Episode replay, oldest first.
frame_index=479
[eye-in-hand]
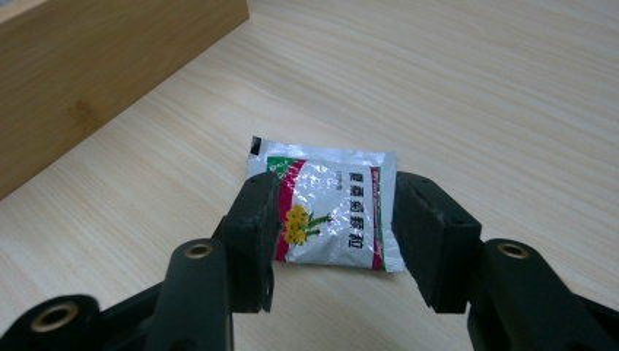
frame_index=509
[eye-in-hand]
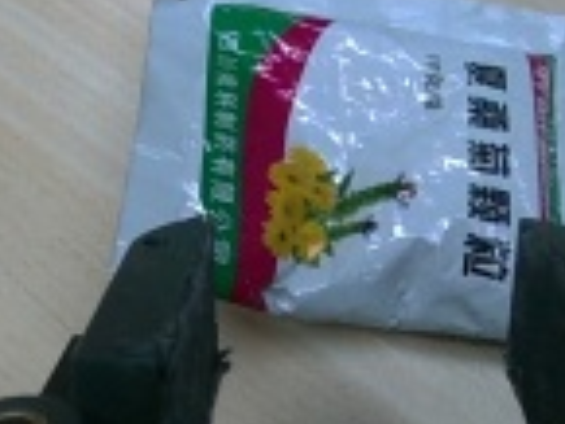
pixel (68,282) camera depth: 14 cm
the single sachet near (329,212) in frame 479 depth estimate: 16 cm
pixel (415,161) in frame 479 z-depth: 19 cm
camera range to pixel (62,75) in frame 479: 17 cm
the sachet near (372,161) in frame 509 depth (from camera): 13 cm
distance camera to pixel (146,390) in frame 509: 7 cm
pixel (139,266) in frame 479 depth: 16 cm
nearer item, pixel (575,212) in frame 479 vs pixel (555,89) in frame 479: pixel (575,212) in frame 479
